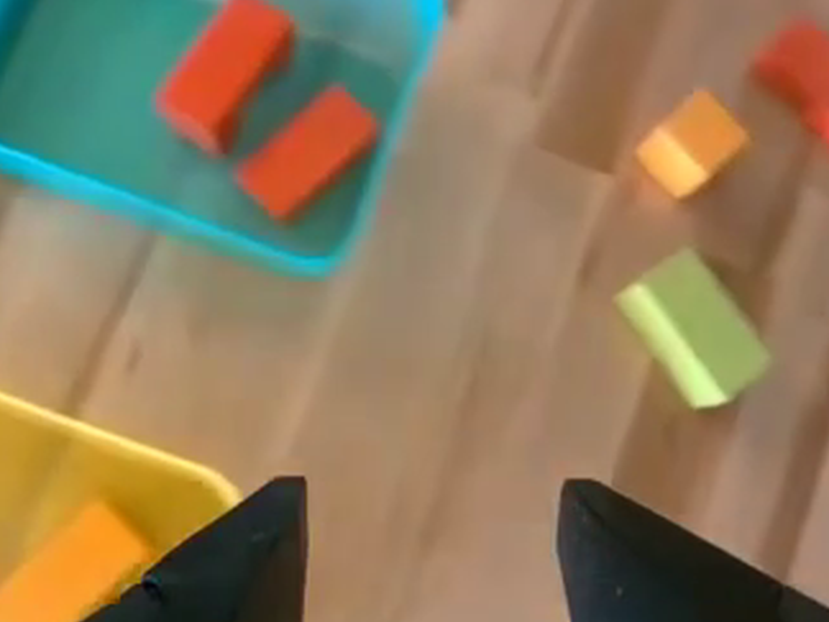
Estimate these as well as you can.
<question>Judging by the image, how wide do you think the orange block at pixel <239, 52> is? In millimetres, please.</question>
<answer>Probably around 31 mm.</answer>
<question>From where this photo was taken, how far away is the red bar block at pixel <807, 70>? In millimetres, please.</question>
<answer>The red bar block at pixel <807, 70> sits about 374 mm away.</answer>
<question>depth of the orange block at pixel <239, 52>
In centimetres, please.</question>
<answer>It's 33.9 cm away.</answer>
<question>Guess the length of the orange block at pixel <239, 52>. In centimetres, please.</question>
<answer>It measures roughly 6.4 cm.</answer>
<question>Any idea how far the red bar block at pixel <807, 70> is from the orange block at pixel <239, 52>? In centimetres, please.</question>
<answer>Around 25.5 cm.</answer>
